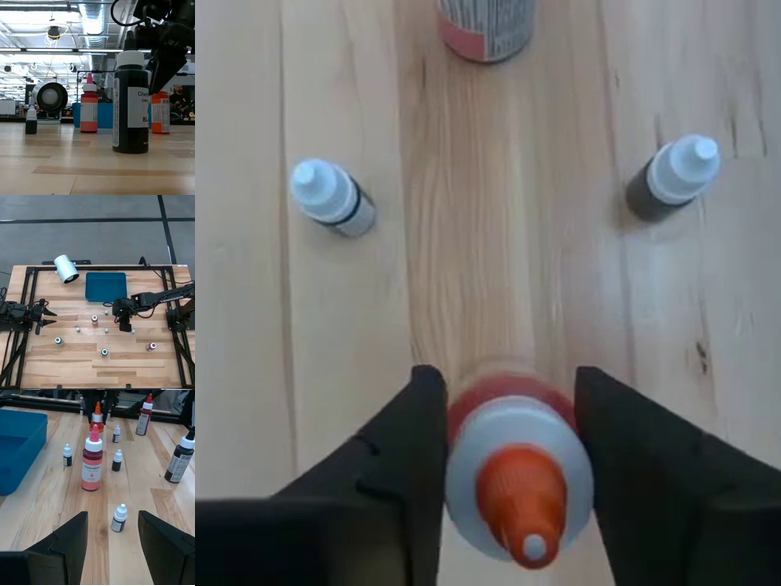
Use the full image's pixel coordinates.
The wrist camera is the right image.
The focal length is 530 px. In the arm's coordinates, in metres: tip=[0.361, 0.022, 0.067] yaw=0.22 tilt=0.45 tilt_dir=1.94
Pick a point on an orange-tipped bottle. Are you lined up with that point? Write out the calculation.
Orange-tipped bottle: at (519, 474)
Spot straight below the gripper: (511, 386)
Offset right in the picture ~ 0.000 m
Offset up in the picture ~ -0.012 m
Picture right, in the arm's axes = (cos(yaw), sin(yaw)) = (cos(0.22), sin(0.22)) = (0.976, 0.218)
Picture up, in the arm's axes = (-sin(yaw), cos(yaw)) = (-0.218, 0.976)
Move = offset right * picture right + offset up * picture up = 0.000 * (0.976, 0.218) + (-0.012) * (-0.218, 0.976) = (0.003, -0.012) m
Goal = tip + move = (0.361, 0.022) + (0.003, -0.012) = (0.364, 0.010) m
Distance to move = sqrt(0.003**2 + (-0.012)**2) = 0.012 m
Lined up (within 0.02 m)? 0.012 < 0.02, so yes
